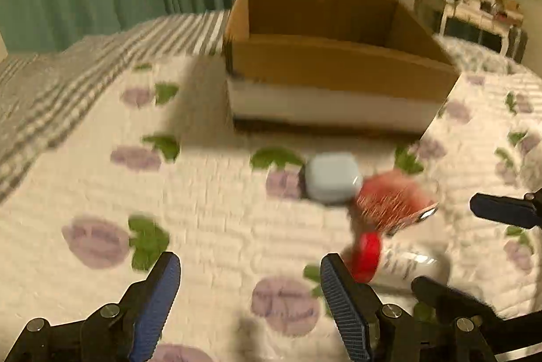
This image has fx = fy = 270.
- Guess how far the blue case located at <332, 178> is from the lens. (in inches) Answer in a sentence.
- The z-distance from the camera to the blue case located at <332, 178> is 8.7 in.
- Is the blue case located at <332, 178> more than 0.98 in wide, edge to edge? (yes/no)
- yes
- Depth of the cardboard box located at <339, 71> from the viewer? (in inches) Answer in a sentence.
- Along the camera's viewing axis, the cardboard box located at <339, 71> is 7.8 in out.
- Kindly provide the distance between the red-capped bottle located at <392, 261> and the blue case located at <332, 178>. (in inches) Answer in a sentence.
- Going straight from the red-capped bottle located at <392, 261> to the blue case located at <332, 178> covers 3.4 in.
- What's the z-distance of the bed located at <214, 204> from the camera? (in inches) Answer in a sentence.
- The camera is separated from the bed located at <214, 204> by 8.5 in.
